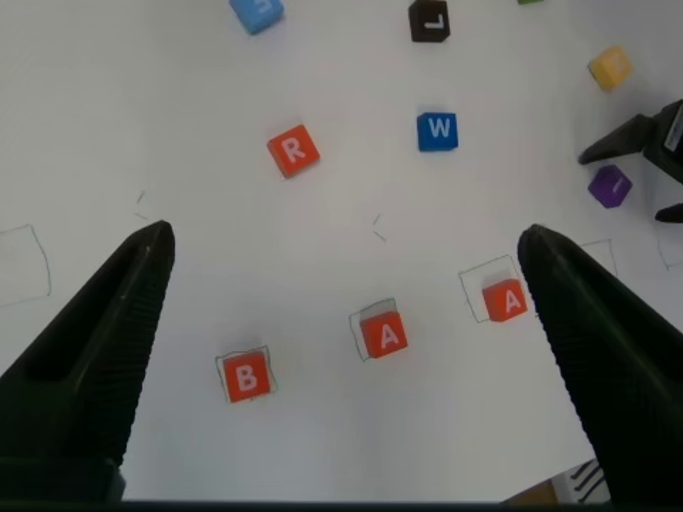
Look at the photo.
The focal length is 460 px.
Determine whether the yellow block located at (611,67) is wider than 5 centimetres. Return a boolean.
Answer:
False
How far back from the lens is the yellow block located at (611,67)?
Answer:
Approx. 435 millimetres.
